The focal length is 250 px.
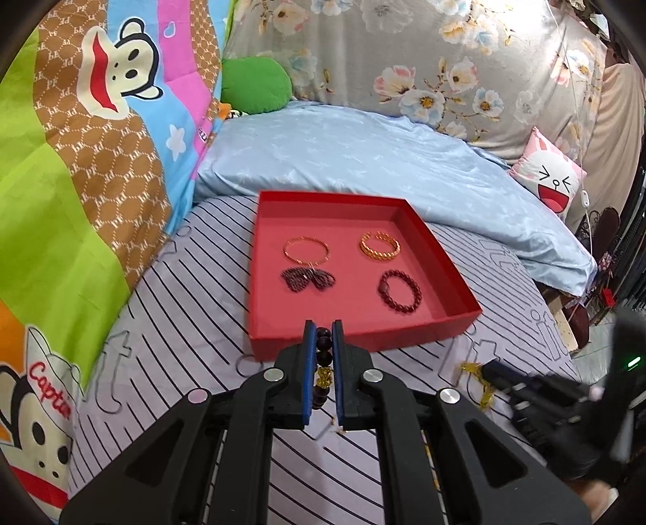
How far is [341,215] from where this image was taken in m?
0.400

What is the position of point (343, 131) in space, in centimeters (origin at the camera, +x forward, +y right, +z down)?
(72.0, 6.7, -42.2)

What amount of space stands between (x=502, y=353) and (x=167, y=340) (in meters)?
0.399

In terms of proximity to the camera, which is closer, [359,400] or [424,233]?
[359,400]

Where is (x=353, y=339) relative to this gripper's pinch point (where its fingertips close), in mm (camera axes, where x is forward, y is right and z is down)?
(74, 26, 31)

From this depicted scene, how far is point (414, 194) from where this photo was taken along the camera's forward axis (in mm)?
460

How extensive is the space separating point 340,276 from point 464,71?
1150 mm

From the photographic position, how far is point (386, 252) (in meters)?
0.361

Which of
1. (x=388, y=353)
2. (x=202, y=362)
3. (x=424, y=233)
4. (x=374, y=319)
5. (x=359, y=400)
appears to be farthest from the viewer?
(x=424, y=233)

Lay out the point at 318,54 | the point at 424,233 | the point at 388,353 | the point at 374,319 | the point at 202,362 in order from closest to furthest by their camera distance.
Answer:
the point at 202,362 < the point at 388,353 < the point at 374,319 < the point at 424,233 < the point at 318,54

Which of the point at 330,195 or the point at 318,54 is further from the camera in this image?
the point at 318,54

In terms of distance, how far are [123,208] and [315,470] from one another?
34.6 centimetres

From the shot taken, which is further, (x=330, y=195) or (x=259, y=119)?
(x=259, y=119)

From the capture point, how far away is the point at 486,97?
795mm

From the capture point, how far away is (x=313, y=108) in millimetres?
891

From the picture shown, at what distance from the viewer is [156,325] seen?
0.714ft

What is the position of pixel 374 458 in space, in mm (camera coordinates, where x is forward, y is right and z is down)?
(162, 45, 169)

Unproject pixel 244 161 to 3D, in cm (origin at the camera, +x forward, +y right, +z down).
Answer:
(44.4, -15.4, -19.8)

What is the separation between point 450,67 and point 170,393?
133.8 cm

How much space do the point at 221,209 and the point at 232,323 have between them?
22.1cm

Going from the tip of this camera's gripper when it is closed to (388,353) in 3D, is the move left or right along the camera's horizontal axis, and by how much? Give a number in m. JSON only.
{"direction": "right", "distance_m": 0.068}

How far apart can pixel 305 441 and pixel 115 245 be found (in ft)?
0.939

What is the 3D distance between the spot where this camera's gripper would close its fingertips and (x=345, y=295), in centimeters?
16.4

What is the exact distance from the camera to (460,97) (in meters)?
0.843

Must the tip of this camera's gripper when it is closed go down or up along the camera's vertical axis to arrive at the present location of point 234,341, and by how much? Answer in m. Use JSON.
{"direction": "down", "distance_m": 0.044}

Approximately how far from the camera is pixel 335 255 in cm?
34.1

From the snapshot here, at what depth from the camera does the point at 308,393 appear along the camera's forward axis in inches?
2.89
